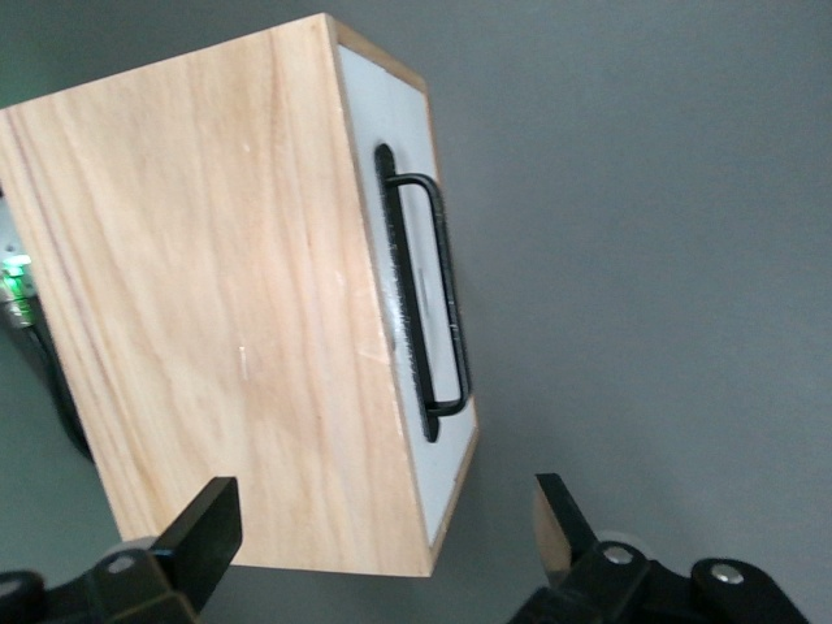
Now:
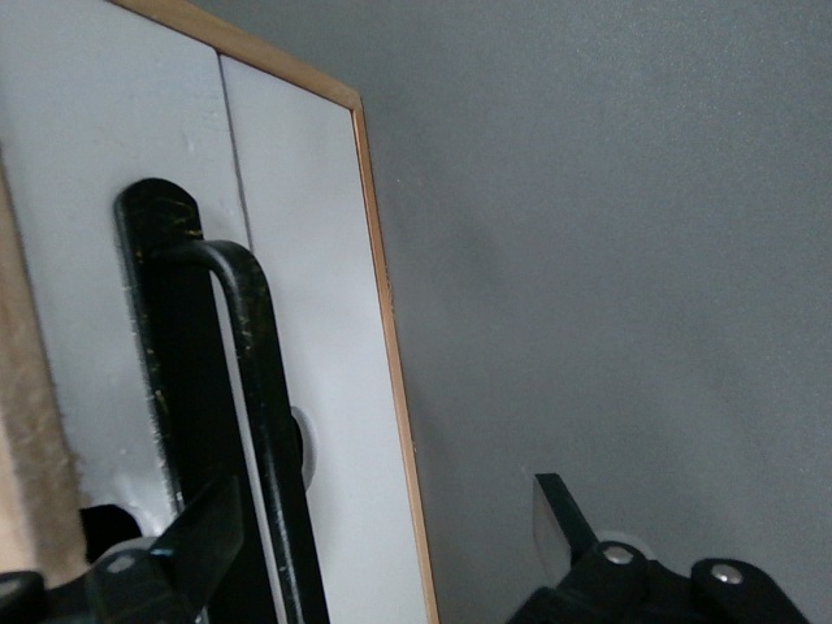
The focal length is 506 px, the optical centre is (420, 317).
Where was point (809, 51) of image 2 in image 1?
[688, 64]
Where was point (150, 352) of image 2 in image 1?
[391, 226]
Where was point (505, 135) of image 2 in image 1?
[521, 109]
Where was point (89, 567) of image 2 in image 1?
on the gripper
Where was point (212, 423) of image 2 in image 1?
[407, 265]
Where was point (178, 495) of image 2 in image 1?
[403, 295]
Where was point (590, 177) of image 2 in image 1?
[573, 134]
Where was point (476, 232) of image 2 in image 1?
[503, 169]
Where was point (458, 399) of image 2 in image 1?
[493, 276]
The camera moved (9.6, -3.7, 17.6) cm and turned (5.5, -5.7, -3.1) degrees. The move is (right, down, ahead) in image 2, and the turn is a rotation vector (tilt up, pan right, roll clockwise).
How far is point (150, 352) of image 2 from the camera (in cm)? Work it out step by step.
In image 1: (391, 226)
Lens distortion: small
Corrected for the turn = (391, 226) rotated by (-5.5, 5.7, 3.1) degrees = (445, 275)
Parallax in x = 445 - 150 = 295 px
Pixels from centre = 445 - 420 = 25 px
Depth = (focal length × move right - pixels from centre × move ahead) / parallax = (506 × 9.6 - 25 × 17.6) / 295 = (4857.6 - 440) / 295 = 4417.6 / 295 = 15.0 cm
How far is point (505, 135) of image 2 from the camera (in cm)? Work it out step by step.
In image 1: (521, 109)
Lens distortion: small
Corrected for the turn = (521, 109) rotated by (-5.5, 5.7, 3.1) degrees = (580, 166)
Parallax in x = 580 - 505 = 75 px
Pixels from centre = 580 - 420 = 160 px
Depth = (focal length × move right - pixels from centre × move ahead) / parallax = (506 × 9.6 - 160 × 17.6) / 75 = (4857.6 - 2816) / 75 = 2041.6 / 75 = 27.2 cm
